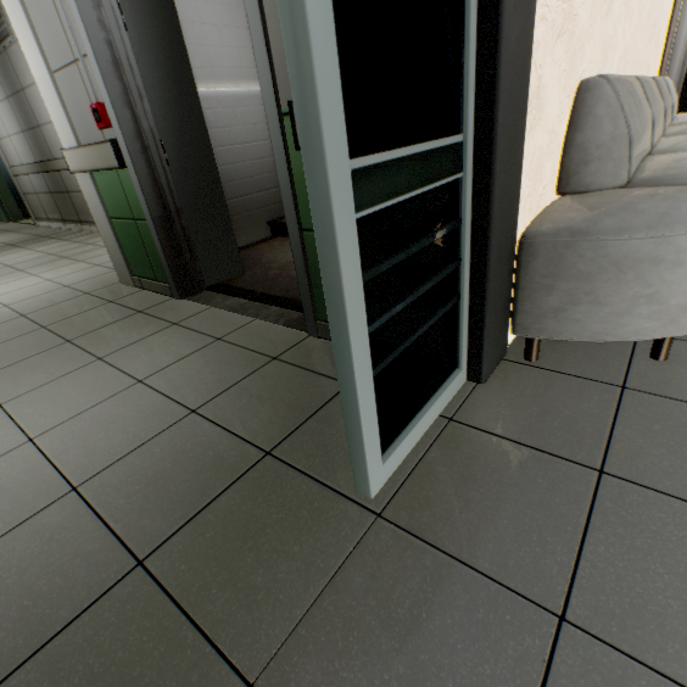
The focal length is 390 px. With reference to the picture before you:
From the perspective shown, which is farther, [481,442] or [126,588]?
[481,442]

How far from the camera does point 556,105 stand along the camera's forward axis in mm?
1733

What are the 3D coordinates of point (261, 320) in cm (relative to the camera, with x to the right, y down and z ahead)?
(-53, -15, 254)

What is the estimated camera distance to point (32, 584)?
113cm

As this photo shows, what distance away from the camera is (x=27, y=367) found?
7.80ft

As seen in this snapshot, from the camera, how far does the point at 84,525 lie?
4.22 feet

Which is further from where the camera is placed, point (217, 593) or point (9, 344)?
point (9, 344)

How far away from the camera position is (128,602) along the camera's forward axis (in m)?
1.05

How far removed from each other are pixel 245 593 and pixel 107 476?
0.78 meters

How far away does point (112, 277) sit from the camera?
3.94m

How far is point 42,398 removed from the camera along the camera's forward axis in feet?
6.65

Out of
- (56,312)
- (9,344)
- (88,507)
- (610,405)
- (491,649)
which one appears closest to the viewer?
(491,649)

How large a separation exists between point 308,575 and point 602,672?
26.4 inches

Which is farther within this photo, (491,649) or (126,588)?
(126,588)

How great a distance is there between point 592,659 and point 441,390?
2.86 ft

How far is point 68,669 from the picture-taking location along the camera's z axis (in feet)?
3.05

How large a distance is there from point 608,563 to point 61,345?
10.0 ft

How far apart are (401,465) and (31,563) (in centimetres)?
117

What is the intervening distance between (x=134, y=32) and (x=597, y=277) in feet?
9.92

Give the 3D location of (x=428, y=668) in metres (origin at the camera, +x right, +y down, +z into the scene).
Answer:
(0.18, 0.69, 0.84)

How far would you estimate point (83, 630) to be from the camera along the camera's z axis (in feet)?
3.29

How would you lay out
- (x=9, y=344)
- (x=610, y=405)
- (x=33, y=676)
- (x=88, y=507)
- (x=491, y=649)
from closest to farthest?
1. (x=491, y=649)
2. (x=33, y=676)
3. (x=88, y=507)
4. (x=610, y=405)
5. (x=9, y=344)

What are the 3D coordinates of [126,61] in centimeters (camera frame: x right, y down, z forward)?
(-135, -176, 243)
